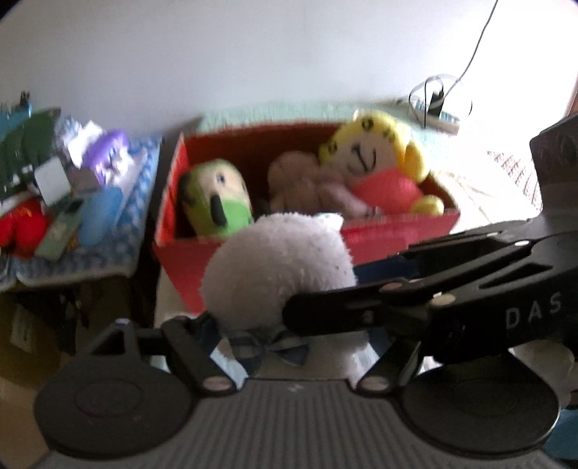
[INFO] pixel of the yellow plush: x=379, y=162
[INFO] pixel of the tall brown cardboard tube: No tall brown cardboard tube in this image
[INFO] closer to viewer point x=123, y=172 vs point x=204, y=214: Point x=204, y=214
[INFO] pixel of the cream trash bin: No cream trash bin in this image
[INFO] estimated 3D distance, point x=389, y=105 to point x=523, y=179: 0.640 m
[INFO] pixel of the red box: x=397, y=234
